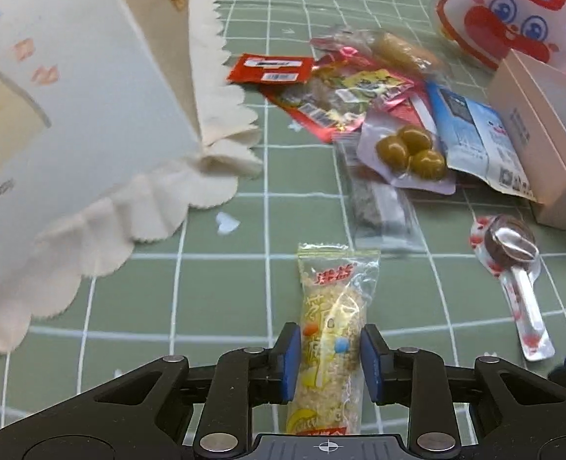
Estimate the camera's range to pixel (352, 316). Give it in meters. Roughly 0.145 m.
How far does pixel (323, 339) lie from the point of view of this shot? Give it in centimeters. Roughly 13.9 cm.
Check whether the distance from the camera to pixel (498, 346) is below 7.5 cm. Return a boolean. False
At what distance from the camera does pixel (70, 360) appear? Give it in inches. Roughly 6.4 in.
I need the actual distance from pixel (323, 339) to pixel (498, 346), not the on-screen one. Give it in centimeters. Roughly 12.2 cm.
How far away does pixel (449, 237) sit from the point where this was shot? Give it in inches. Roughly 9.0 in.
